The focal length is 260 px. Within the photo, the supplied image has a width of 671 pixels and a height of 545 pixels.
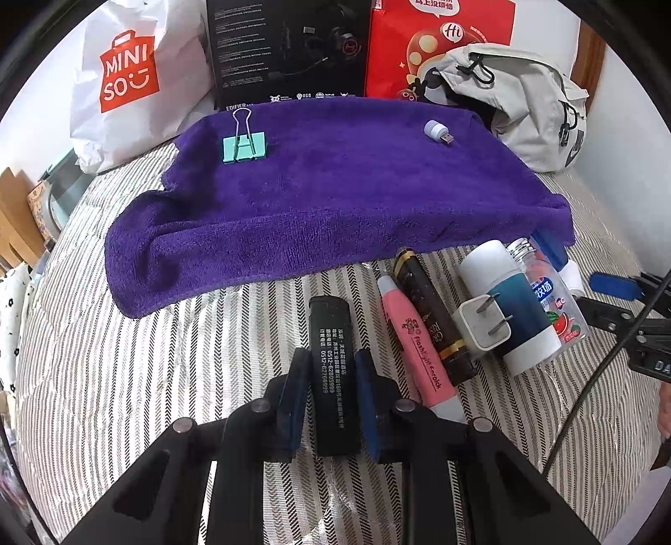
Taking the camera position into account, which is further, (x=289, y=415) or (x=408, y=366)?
(x=408, y=366)

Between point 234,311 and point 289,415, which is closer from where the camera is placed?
point 289,415

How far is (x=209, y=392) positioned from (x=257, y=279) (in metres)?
0.07

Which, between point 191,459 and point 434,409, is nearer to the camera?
point 191,459

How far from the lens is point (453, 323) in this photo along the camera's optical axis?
11.5cm

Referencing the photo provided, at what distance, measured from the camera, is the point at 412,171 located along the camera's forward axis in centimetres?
20.8

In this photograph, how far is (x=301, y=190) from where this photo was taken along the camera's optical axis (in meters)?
0.19

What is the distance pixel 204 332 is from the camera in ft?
0.43

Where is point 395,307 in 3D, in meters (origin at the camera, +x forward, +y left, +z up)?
(0.130, -0.033, -0.009)

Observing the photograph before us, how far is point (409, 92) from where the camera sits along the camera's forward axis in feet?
0.89

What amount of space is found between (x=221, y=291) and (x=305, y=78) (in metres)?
0.31

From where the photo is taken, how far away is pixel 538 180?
0.17m

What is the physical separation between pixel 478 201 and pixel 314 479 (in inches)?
9.30

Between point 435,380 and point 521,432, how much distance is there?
0.234ft

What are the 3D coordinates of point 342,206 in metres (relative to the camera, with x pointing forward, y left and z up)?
(0.178, -0.007, 0.060)

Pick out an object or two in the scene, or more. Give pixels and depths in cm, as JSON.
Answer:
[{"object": "towel", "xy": [336, 197], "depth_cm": 18.3}, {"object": "black lighter", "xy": [332, 373], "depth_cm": 11.3}]

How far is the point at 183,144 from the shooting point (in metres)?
0.20

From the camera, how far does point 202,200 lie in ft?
0.56
